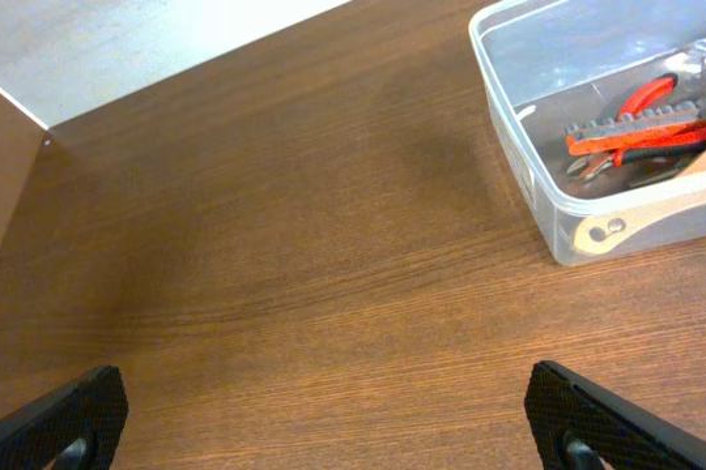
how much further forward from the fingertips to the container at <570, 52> Approximately 0.301 m
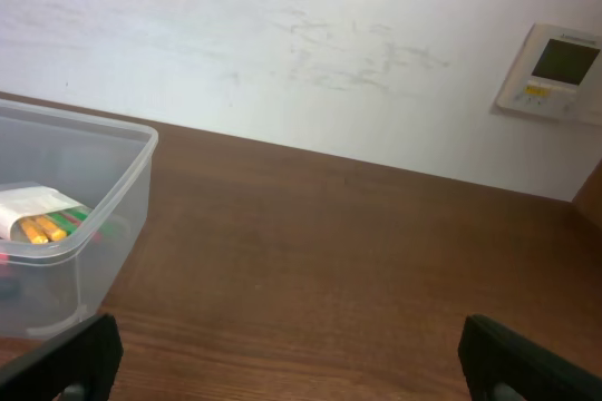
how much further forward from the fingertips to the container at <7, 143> Approximately 0.264 m
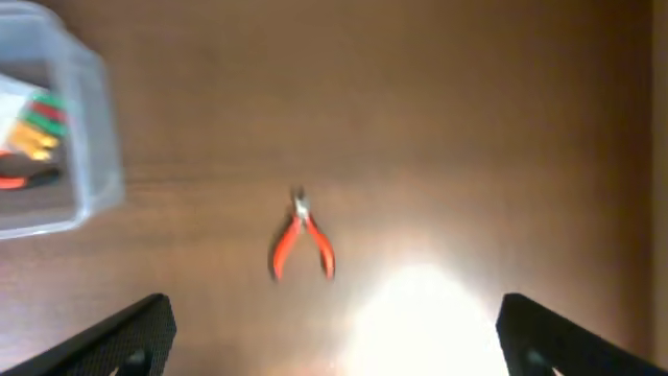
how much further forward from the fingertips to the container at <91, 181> Approximately 0.201 m
